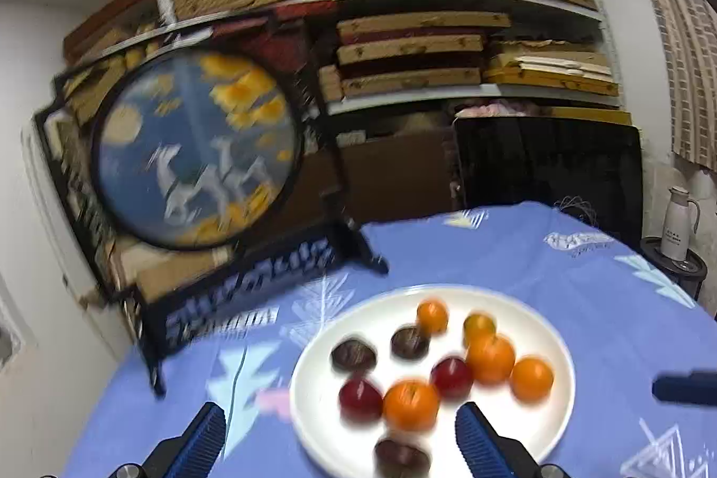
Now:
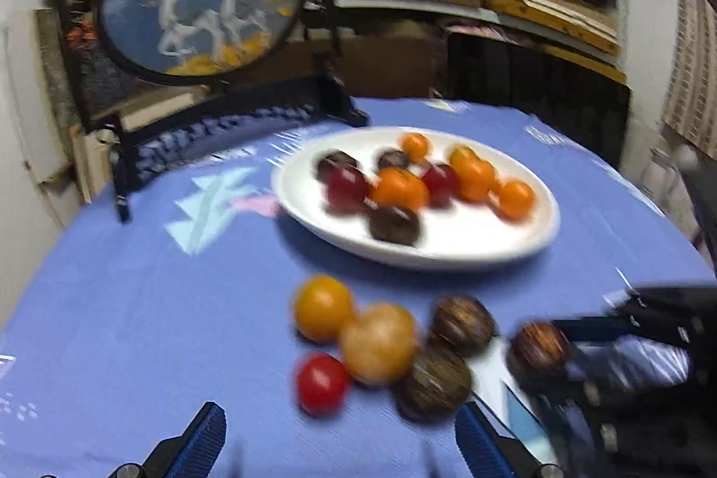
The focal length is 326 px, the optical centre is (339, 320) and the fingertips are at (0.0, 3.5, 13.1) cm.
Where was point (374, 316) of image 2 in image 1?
out of view
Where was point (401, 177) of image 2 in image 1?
[409, 392]
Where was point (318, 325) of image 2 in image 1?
out of view
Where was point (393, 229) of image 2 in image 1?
[399, 469]
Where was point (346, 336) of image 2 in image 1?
out of view
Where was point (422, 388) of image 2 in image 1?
out of view
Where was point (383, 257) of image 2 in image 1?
out of view
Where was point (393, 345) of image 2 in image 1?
out of view
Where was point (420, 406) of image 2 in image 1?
out of view
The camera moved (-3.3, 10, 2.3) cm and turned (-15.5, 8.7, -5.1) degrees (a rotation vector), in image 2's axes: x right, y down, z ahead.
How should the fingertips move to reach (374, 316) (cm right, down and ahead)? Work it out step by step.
In image 1: out of view, so can't triangulate
Depth by eye ≈ 15.6 cm
Right of the camera = (x - centre x) · depth / focal length = (374 - 339) · 15.6 / 326 = 1.7 cm
Down from the camera = (y - centre y) · depth / focal length = (316 - 320) · 15.6 / 326 = -0.2 cm
Offset = (right, down, depth) - fingertips = (1.7, -0.2, 15.6) - (0.0, 3.5, 13.1) = (1.7, -3.7, 2.5) cm
Between the fingers? no
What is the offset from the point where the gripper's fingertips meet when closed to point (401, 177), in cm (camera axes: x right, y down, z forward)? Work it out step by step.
In image 1: (409, 392)
Lens distortion: too large to triangulate
Depth by eye ≈ 22.6 cm
Right of the camera ≈ 4.7 cm
Down from the camera ≈ -10.8 cm
Offset = (right, down, depth) - fingertips = (4.7, -10.8, 22.6) - (0.0, 3.5, 13.1) = (4.7, -14.3, 9.5) cm
Between the fingers? no
